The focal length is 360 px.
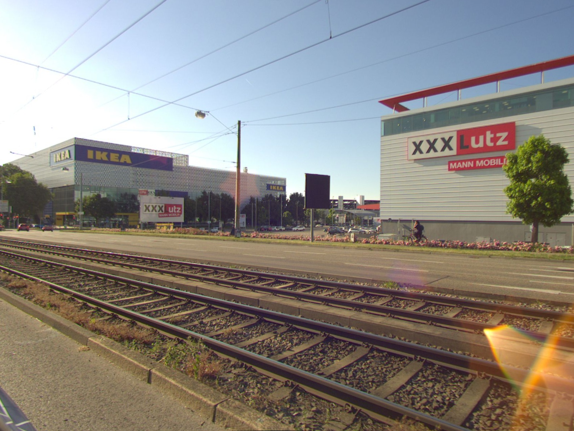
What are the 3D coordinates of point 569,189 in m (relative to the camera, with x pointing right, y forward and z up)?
(16.80, 21.79, 1.52)

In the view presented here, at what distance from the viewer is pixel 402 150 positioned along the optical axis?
72.9 meters

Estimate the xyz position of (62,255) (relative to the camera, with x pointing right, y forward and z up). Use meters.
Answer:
(-10.54, 16.50, -1.84)

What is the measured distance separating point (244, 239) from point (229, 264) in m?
22.7

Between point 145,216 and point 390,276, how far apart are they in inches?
2138

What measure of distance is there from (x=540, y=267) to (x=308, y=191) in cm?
1703

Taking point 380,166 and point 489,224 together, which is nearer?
point 489,224

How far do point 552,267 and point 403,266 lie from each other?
5681 mm

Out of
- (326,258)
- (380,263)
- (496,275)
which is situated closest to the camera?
(496,275)

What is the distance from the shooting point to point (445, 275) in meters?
11.3

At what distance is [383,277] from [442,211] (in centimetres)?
6236

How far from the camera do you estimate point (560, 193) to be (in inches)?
848

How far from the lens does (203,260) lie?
599 inches

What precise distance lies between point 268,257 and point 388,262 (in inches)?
208

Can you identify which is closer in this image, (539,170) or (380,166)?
(539,170)

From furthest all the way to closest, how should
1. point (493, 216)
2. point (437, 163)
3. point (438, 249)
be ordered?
1. point (437, 163)
2. point (493, 216)
3. point (438, 249)

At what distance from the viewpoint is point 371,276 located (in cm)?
1096

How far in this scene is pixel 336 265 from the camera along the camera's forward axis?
13709 mm

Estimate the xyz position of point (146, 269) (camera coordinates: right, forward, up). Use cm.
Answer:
(-453, 1140, -170)

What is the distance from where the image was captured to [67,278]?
10.2 metres

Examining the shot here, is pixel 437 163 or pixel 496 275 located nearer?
pixel 496 275

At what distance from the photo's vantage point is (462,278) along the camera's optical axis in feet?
35.2

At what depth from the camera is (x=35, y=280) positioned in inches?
358
